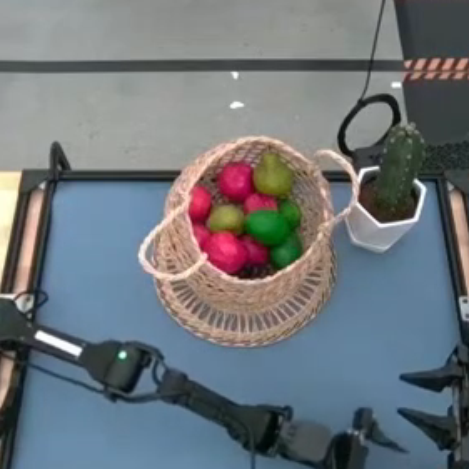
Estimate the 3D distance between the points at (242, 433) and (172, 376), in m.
0.156
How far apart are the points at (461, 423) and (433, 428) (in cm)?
3.8
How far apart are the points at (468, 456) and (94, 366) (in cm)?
54.9
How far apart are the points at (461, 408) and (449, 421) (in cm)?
4.8
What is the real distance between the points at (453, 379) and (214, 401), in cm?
36.0
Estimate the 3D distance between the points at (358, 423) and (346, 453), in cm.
7.7
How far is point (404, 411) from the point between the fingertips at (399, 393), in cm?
3.2
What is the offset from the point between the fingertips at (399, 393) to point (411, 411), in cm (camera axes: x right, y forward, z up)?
0.7, -2.8, -1.8
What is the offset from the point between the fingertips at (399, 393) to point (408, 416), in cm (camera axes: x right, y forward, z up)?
0.5, -2.3, -2.6
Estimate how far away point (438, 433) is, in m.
0.725
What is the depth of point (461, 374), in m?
0.755
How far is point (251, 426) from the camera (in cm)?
87.1
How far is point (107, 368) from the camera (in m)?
0.831
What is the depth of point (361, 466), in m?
0.815
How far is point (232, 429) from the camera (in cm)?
85.8
